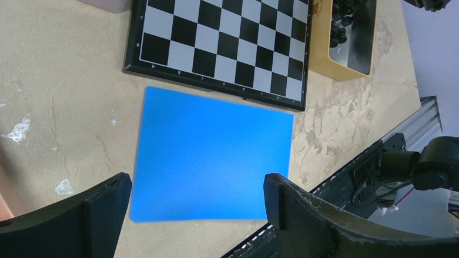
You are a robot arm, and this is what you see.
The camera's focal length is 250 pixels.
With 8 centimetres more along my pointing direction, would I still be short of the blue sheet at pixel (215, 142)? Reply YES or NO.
YES
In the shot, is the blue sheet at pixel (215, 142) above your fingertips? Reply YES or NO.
YES
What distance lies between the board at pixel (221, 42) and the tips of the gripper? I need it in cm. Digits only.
23.5
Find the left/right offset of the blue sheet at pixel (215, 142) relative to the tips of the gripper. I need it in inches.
0.4 right
